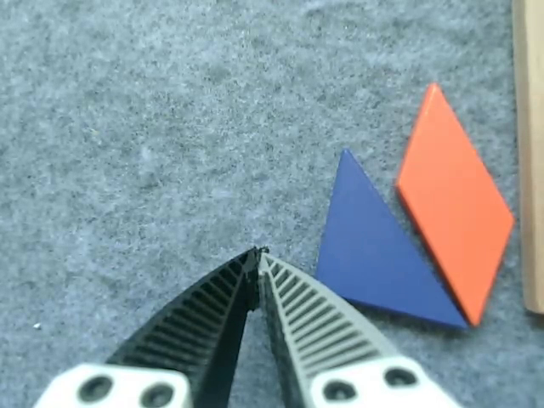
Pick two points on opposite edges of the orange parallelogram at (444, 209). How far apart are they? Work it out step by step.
Physical size ≈ 2.5 cm
Edge pixels: (416, 225), (493, 183)
Size in pixels = √((493 − 416)² + (225 − 183)²) = 88 px
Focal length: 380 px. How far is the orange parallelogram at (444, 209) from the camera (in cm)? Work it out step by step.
Distance = focal length × physical size ÷ size in pixels = 380 × 2.5 ÷ 88 = 10.8 cm
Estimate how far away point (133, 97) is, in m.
0.141
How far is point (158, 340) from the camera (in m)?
0.088
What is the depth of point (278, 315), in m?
0.097
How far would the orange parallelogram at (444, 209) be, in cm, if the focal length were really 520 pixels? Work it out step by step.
Distance = focal length × physical size ÷ size in pixels = 520 × 2.5 ÷ 88 = 14.8 cm
